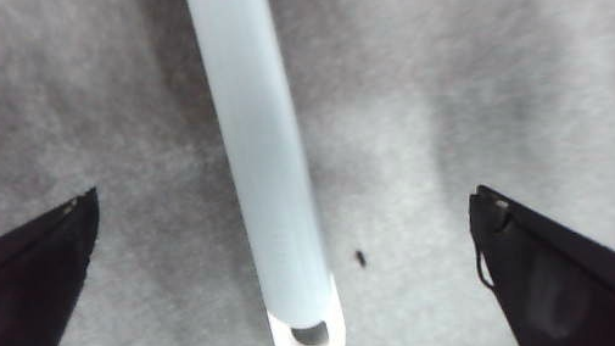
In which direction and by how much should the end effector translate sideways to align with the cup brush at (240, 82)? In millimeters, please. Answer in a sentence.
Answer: Compared with the fingertips, the cup brush at (240, 82) sits off to the side by 13 mm to the left.
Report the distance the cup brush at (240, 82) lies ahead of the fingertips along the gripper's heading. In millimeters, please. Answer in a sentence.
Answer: The along-axis distance from the fingertips to the cup brush at (240, 82) works out to 26 mm.
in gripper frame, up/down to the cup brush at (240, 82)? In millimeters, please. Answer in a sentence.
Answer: To line the gripper up with the cup brush at (240, 82) in its own frame, it must move 25 mm up.
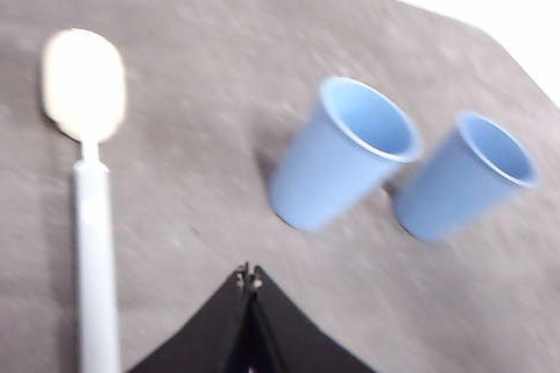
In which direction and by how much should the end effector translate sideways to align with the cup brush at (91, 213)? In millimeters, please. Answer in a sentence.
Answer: Compared with the fingertips, the cup brush at (91, 213) sits off to the side by 98 mm to the left.
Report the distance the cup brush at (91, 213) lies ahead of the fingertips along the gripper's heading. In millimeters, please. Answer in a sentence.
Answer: The along-axis distance from the fingertips to the cup brush at (91, 213) works out to 192 mm.
